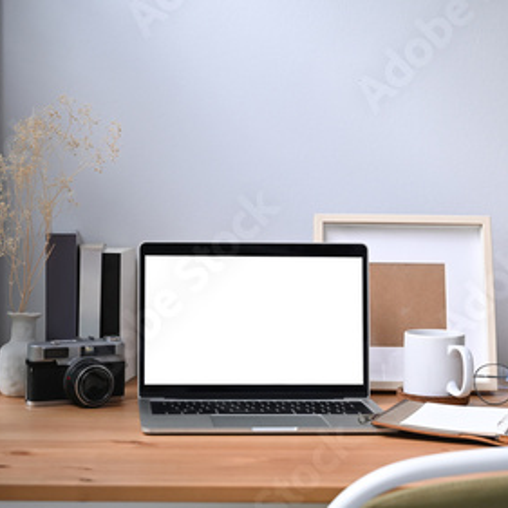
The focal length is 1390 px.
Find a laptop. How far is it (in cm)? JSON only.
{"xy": [254, 338], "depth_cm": 185.1}
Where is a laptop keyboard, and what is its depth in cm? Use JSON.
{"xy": [259, 407], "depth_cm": 179.3}
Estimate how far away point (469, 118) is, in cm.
205.0
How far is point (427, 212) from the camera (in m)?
2.046
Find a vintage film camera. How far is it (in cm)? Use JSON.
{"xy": [76, 371], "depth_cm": 180.6}
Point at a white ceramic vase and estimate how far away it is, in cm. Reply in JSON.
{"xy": [15, 355], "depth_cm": 186.9}
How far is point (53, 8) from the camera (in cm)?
201.5
